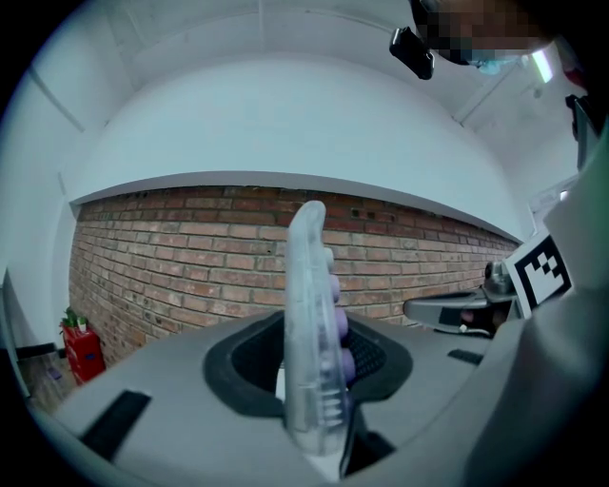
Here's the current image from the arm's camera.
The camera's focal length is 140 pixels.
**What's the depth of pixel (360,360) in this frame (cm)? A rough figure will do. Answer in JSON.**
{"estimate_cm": 7}

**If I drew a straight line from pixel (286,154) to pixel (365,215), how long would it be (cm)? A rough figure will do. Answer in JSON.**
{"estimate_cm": 39}

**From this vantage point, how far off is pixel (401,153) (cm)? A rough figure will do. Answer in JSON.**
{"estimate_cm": 50}

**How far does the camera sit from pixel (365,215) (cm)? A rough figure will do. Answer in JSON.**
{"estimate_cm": 57}

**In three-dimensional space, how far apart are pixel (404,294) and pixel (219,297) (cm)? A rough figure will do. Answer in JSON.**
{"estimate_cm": 74}

